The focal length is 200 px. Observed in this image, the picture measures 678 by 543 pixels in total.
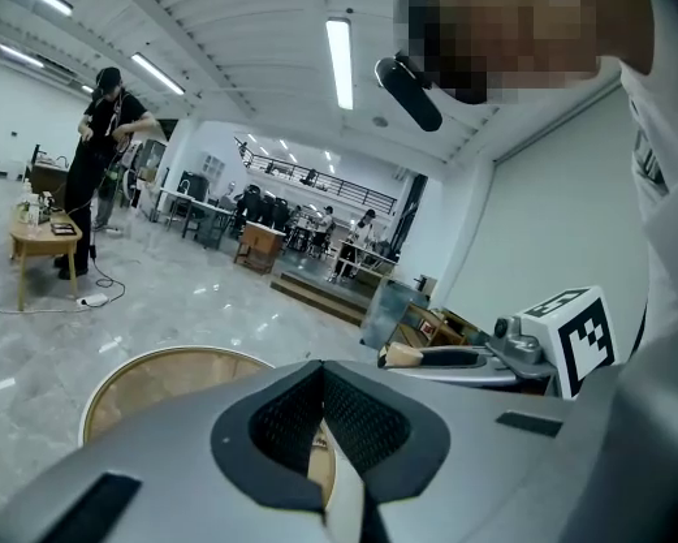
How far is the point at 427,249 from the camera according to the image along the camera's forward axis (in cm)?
274.3

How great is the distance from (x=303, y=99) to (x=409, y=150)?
184.2cm

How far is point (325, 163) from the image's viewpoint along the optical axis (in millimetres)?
4264

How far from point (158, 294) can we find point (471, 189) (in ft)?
10.659

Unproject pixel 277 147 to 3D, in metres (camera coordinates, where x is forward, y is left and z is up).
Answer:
(4.158, 1.442, 3.040)

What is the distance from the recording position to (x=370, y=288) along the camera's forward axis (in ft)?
13.472

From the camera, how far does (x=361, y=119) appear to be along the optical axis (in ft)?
8.187

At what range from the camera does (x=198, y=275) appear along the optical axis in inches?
77.03

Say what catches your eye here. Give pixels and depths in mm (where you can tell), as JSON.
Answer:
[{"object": "small table", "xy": [46, 241]}, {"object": "container", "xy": [388, 311], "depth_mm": 2064}]

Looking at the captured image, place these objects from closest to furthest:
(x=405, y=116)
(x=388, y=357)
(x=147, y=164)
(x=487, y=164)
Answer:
(x=388, y=357)
(x=487, y=164)
(x=405, y=116)
(x=147, y=164)

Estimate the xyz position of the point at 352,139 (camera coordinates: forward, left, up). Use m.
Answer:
(2.907, -0.258, 2.183)

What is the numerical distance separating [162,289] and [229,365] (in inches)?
55.47

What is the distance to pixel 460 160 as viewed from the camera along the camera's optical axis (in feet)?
7.798

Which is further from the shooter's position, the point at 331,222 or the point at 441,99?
the point at 331,222

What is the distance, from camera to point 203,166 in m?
3.706

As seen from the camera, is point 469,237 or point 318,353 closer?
point 318,353

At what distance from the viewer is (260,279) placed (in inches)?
110.87

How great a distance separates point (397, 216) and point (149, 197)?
5.575m
